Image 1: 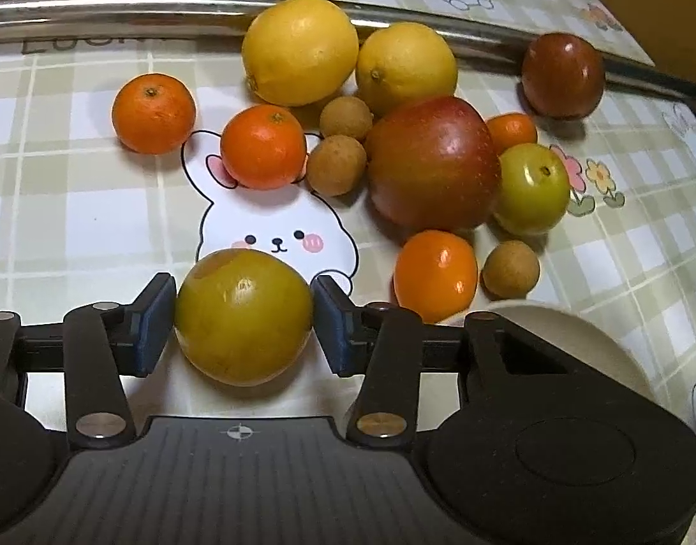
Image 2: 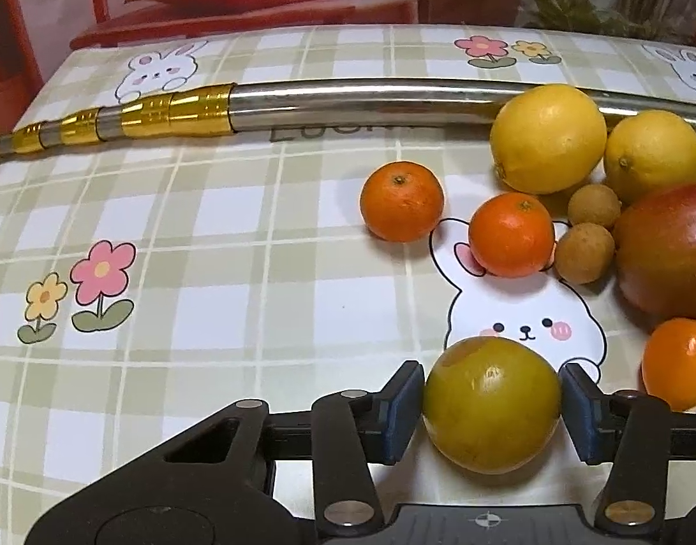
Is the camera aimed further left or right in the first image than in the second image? right
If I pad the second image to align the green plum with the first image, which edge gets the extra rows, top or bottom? bottom
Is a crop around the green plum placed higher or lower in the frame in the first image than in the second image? higher
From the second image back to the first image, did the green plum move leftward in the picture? yes
